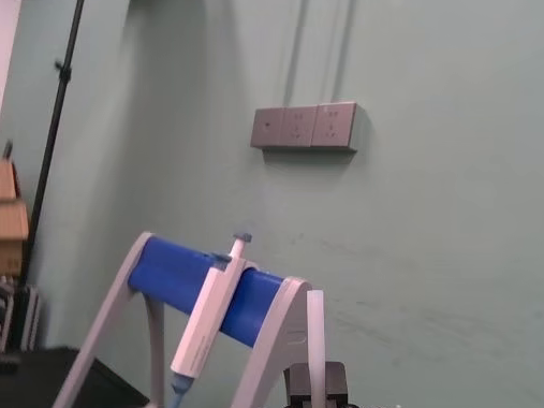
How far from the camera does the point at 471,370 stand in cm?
61.7

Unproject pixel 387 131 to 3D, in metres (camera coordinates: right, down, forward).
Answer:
(0.216, -0.134, 0.783)

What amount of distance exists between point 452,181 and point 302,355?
1.456 ft

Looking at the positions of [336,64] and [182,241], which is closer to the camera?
[336,64]

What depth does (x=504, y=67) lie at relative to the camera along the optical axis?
66.4 cm

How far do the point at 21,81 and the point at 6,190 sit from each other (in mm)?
832

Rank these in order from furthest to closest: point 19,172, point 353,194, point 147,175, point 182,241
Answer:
1. point 19,172
2. point 147,175
3. point 182,241
4. point 353,194

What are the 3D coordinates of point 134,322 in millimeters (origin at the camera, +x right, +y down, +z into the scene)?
(-402, 348, 1239)

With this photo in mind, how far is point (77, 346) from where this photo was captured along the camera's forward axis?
1.428 meters

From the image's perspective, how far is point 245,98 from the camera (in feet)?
3.486

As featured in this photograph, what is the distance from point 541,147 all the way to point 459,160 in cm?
11.9

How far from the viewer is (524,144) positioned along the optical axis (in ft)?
2.052

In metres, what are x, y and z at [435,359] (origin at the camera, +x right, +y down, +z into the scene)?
(0.262, 0.249, 0.655)

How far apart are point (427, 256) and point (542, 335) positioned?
0.201 meters

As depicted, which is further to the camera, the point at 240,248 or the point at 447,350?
the point at 447,350

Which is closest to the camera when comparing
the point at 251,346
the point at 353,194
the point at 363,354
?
the point at 251,346

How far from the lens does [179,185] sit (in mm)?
1184

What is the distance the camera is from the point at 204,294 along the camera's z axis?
40.5cm

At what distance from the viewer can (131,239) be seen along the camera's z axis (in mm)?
1306

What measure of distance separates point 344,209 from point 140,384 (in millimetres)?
794

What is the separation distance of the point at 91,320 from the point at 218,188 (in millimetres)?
697

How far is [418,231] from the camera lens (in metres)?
0.711

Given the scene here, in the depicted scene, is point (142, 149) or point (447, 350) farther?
point (142, 149)
